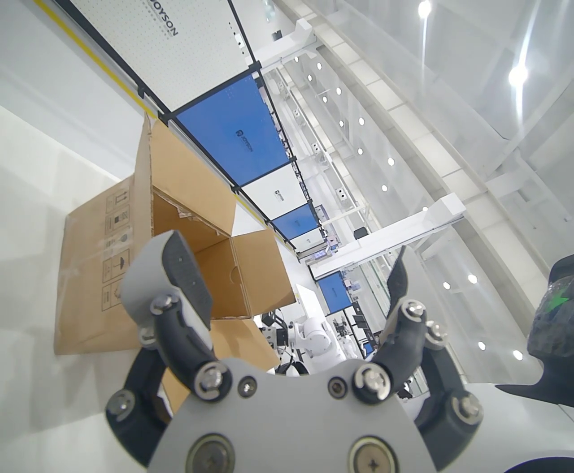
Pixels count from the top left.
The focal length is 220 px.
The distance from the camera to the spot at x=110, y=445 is 0.27 m.
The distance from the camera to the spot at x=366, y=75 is 5.82 m.
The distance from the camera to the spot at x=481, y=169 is 4.67 m.
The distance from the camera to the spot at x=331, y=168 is 7.19 m.
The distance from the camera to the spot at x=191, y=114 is 2.28 m.
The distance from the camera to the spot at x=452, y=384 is 0.07 m.
